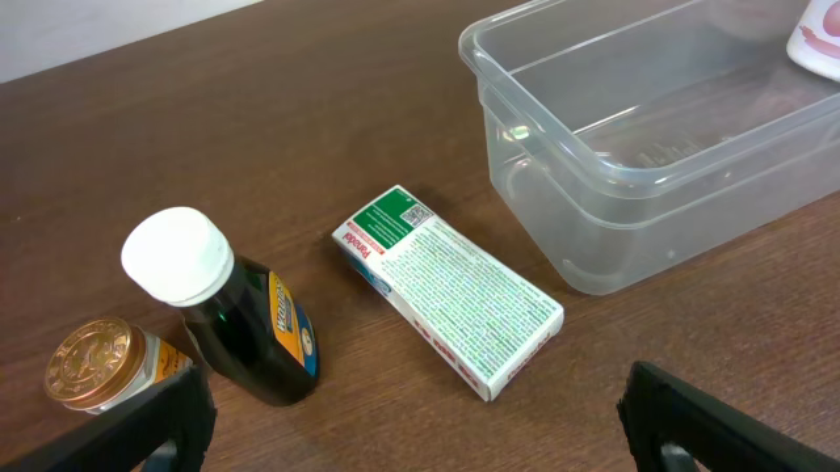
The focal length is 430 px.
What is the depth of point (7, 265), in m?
0.305
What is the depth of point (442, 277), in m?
0.212
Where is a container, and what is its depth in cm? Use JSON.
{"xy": [663, 126], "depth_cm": 29.0}
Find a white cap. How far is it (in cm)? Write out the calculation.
Position in the image: (176, 248)
Opposite edges: (143, 221), (214, 292)
Span in pixels = √((214 − 143)² + (292 − 221)²) = 100 px
True span ≈ 3.5 cm
Distance from the camera = focal length × true span ÷ span in pixels = 430 × 3.5 ÷ 100 = 15.1 cm
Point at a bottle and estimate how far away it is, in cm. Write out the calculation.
Position in the image: (250, 327)
Opposite edges: (191, 337), (268, 269)
Span in pixels = √((268 − 191)² + (337 − 269)²) = 103 px
True span ≈ 4.0 cm
Distance from the camera = focal length × true span ÷ span in pixels = 430 × 4.0 ÷ 103 = 16.7 cm
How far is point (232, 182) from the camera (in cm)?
32.2
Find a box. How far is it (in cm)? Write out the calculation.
Position in the image: (482, 315)
Opposite edges: (408, 320), (480, 249)
Span in pixels = √((480 − 408)² + (320 − 249)²) = 101 px
True span ≈ 5.1 cm
Distance from the camera = focal length × true span ÷ span in pixels = 430 × 5.1 ÷ 101 = 21.7 cm
